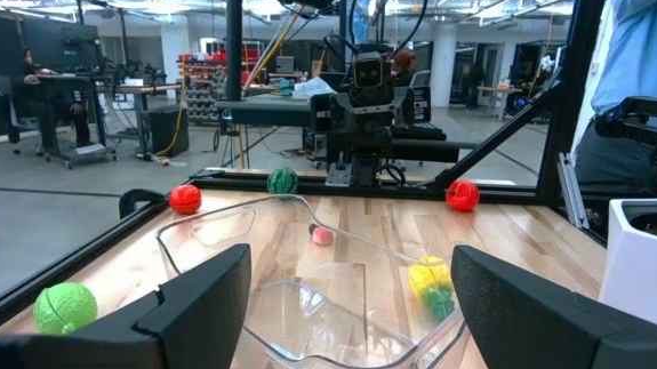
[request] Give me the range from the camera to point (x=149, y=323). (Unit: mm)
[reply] 60 mm
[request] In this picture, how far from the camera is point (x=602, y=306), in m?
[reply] 0.069 m
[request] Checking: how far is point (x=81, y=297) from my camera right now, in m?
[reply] 0.335 m
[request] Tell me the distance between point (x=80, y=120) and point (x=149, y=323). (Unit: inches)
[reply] 173.7 in
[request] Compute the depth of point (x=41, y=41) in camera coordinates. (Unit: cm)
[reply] 348.1 cm
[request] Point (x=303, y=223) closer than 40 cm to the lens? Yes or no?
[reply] no
